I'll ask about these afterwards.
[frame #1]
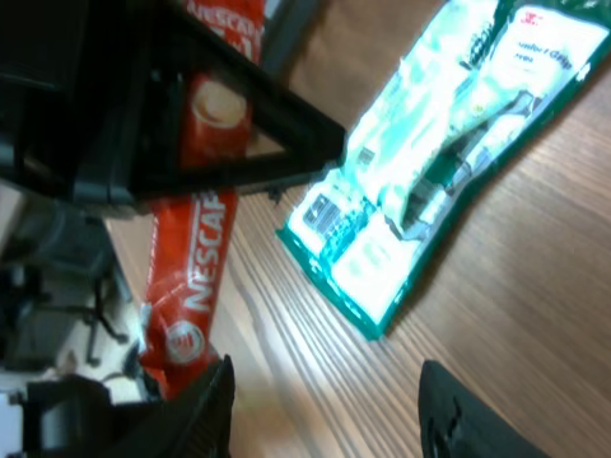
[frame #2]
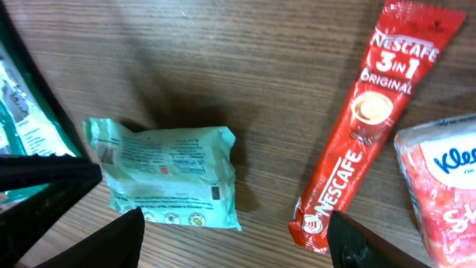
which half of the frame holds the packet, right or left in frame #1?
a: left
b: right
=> b
